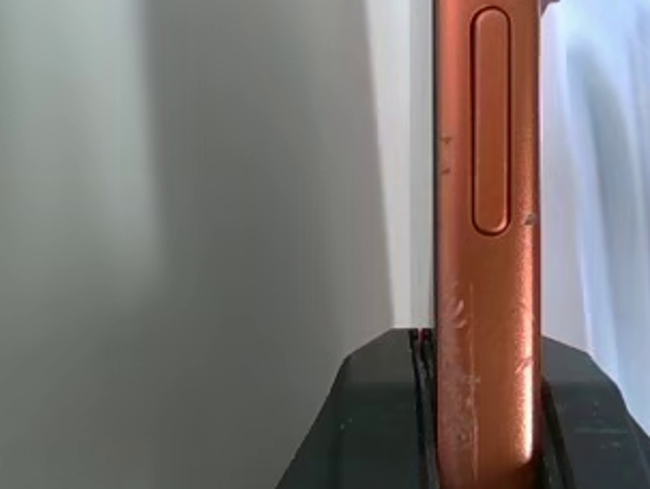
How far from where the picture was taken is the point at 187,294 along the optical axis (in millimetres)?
105

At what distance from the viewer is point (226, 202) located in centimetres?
11.3

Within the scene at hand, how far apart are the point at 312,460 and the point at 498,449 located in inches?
0.64

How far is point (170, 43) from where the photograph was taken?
11.0cm

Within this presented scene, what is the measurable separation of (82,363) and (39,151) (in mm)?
23

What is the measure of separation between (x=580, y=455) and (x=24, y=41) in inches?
2.80

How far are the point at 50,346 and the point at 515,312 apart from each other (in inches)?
1.95

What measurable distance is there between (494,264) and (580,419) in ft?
0.054

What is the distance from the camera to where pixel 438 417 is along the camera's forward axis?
0.069m

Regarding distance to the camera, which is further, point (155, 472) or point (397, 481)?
point (155, 472)

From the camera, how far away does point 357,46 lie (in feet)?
0.475

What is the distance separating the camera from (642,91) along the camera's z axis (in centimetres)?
27.8

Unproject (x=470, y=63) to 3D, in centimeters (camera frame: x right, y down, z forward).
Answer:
(1.2, -1.5, 7.2)

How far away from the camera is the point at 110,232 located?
9.8 centimetres

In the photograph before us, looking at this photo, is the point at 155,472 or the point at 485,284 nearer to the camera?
the point at 485,284

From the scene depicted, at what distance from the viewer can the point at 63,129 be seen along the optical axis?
0.314 ft

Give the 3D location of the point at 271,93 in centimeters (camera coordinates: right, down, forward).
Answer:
(-0.8, -2.2, 12.4)

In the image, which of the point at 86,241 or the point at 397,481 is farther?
the point at 86,241

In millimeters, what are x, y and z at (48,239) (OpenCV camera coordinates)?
(-29, 0, 92)

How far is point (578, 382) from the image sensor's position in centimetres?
7.8
